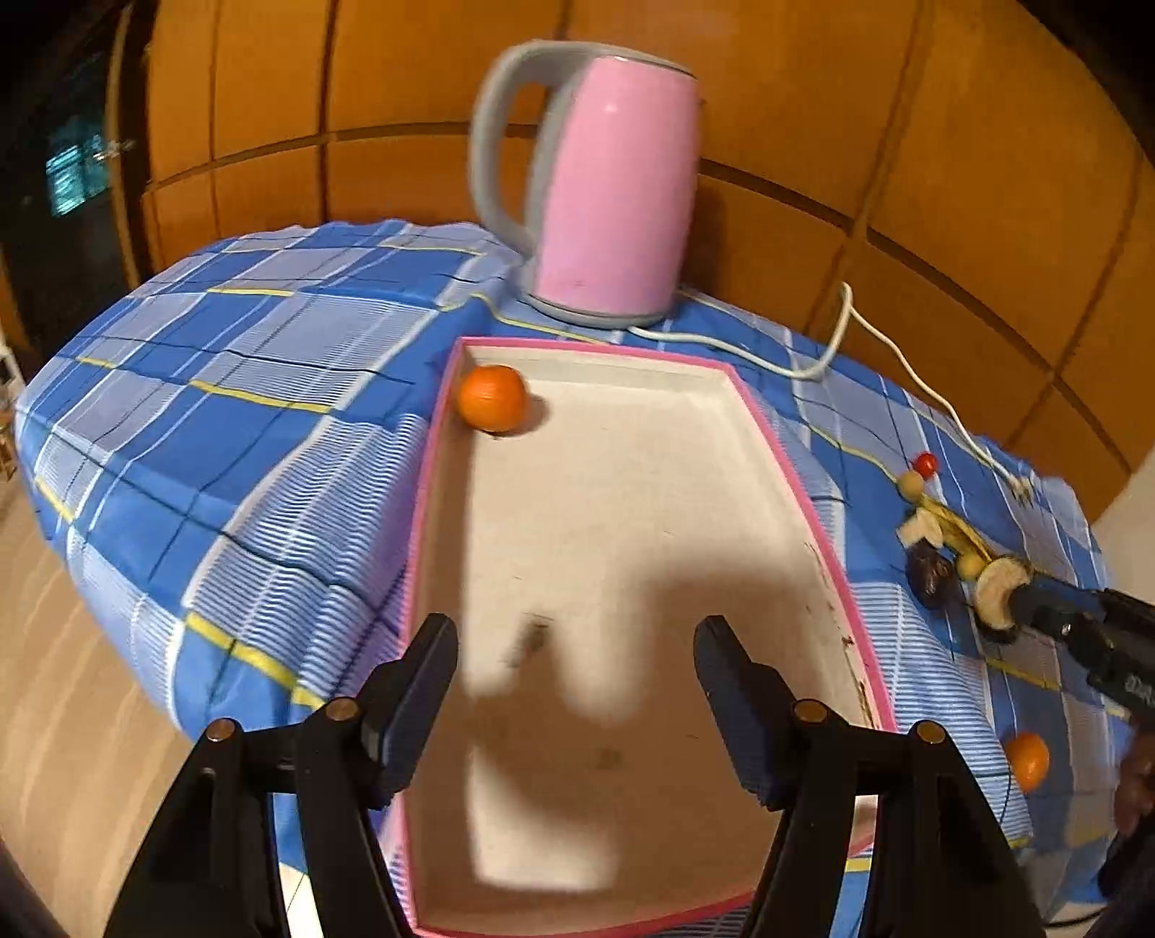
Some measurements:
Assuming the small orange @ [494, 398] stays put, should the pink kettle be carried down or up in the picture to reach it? Down
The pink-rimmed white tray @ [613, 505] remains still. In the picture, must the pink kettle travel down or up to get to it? Down
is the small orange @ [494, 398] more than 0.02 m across Yep
